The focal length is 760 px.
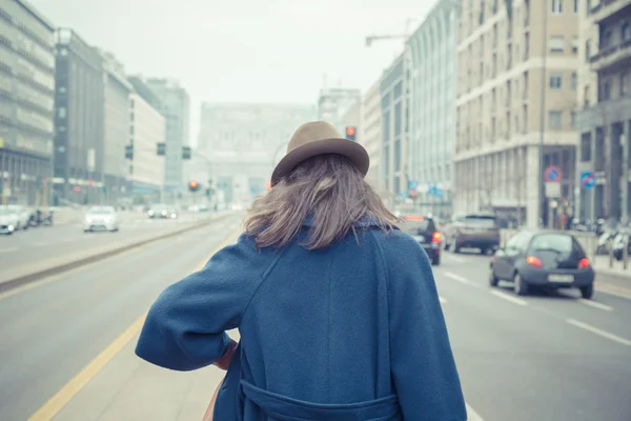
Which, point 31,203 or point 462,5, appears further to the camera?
point 462,5

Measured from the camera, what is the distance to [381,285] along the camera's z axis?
2201 millimetres

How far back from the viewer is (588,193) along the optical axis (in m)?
46.8

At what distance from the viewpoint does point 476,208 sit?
212ft

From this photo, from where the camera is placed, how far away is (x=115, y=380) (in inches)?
260

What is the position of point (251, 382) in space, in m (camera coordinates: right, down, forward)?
(-0.19, 0.51, 2.26)

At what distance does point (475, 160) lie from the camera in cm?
6619

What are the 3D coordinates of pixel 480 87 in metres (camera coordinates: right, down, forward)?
(14.56, -10.84, 66.81)

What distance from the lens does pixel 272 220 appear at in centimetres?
232

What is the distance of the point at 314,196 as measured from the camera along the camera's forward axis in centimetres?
232

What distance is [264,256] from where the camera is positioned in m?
2.26

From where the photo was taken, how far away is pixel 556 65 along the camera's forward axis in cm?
5553

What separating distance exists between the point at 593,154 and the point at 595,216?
3691 millimetres

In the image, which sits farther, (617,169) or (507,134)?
(507,134)

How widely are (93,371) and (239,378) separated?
16.7ft

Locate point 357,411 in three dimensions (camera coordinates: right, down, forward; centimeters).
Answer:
(12, 56, 211)

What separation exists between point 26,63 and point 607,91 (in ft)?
108

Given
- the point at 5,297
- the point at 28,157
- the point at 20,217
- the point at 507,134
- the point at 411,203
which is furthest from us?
the point at 411,203

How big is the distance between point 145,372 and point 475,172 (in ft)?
200

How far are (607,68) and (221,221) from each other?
3653 centimetres

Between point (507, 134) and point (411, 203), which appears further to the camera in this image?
point (411, 203)

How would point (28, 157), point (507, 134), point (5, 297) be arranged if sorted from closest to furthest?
point (5, 297)
point (28, 157)
point (507, 134)

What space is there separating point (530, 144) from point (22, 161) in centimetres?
4185
